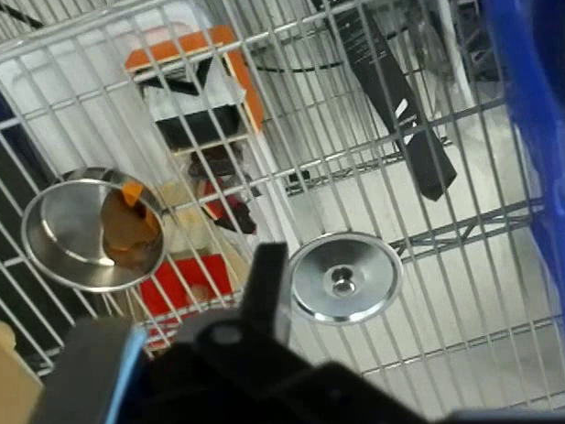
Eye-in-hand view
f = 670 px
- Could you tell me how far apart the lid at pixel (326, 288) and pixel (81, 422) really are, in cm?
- 46 centimetres.
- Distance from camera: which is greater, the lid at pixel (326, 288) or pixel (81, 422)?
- The lid at pixel (326, 288).
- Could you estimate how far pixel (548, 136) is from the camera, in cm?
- 33 centimetres.
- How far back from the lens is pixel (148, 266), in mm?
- 500 millimetres.
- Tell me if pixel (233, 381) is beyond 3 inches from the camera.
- Yep.
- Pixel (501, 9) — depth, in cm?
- 35 centimetres.
